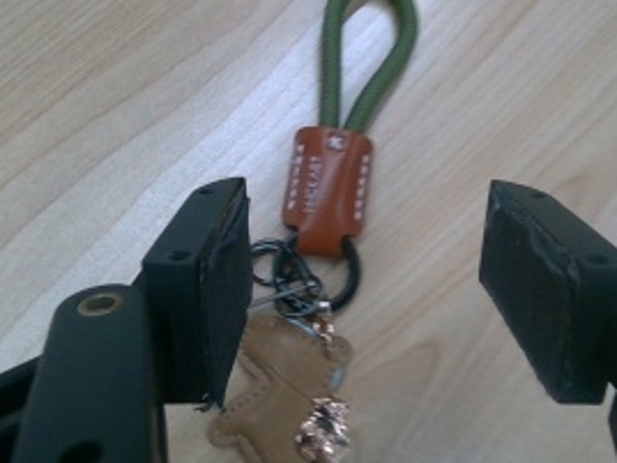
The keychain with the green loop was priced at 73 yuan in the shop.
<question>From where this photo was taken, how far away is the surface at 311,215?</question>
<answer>0.155 m.</answer>
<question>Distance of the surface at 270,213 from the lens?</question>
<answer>0.164 m.</answer>
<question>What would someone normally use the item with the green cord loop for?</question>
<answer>It is normally used to hold keys together and make them easy to carry.</answer>
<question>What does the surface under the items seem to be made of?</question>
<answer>It seems to be made of light-coloured wood or a wood-look laminate.</answer>
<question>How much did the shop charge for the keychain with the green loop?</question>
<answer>73 yuan</answer>
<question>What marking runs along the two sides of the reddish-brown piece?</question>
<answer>Rows of short, pale stitch-like marks run along both sides.</answer>
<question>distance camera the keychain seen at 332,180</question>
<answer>0.156 m.</answer>
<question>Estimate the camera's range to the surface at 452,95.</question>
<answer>0.175 m.</answer>
